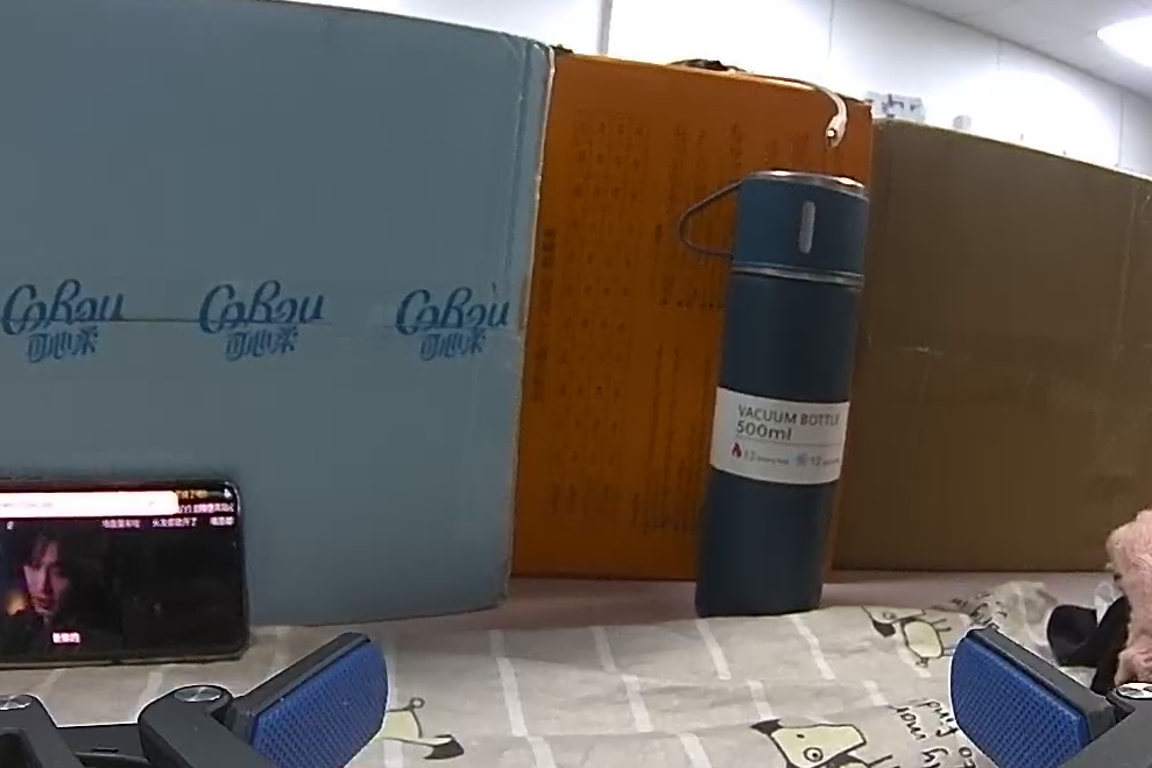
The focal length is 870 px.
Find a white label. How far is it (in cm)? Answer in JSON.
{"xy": [783, 396], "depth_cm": 41.3}
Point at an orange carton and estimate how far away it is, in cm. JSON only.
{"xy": [623, 350], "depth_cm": 45.0}
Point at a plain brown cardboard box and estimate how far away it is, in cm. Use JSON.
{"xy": [1078, 373], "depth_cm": 53.8}
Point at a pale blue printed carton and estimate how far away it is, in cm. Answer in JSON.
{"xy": [122, 315], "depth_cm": 30.2}
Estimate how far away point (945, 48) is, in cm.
425.5
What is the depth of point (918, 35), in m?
4.19
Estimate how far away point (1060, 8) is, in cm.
378.2
